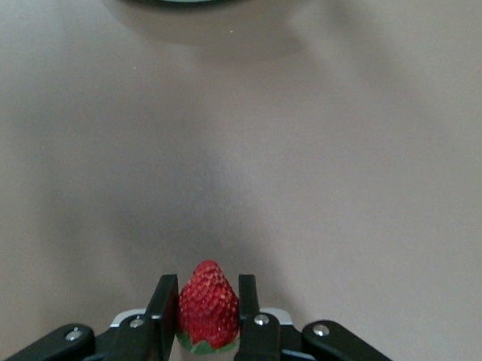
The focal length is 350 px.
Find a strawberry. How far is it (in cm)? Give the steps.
Position in the image: (207, 312)
Edge pixels: (208, 260), (208, 352)
Size in the image = 352 - 260 = 92 px
Physical size ≈ 3.8 cm
Distance = focal length * physical size / size in the image = 350 * 3.8 / 92 = 14.5 cm
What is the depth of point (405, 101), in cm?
21.6
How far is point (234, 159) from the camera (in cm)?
20.8
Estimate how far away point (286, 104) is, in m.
0.221
